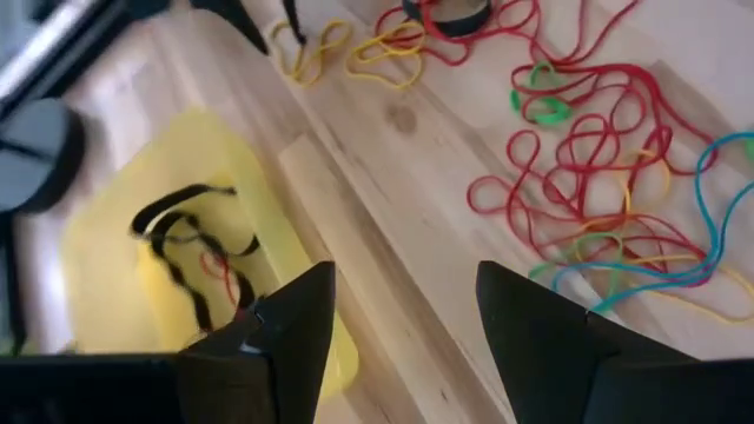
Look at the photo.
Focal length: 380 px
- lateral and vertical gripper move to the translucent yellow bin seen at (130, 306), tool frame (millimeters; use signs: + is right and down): (-239, 141)
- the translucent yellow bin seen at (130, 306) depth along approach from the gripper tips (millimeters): 199
